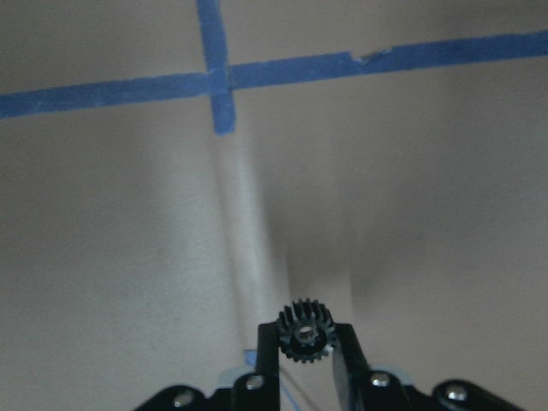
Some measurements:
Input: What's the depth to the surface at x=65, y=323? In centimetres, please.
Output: Around 19 cm.
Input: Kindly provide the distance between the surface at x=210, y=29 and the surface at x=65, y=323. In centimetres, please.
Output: Around 15 cm.
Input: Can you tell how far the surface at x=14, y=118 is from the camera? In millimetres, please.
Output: Around 171 mm.
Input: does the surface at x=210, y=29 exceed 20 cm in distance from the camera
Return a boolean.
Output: False
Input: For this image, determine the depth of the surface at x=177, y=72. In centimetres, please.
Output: Around 17 cm.
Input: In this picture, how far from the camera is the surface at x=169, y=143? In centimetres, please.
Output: Around 17 cm.
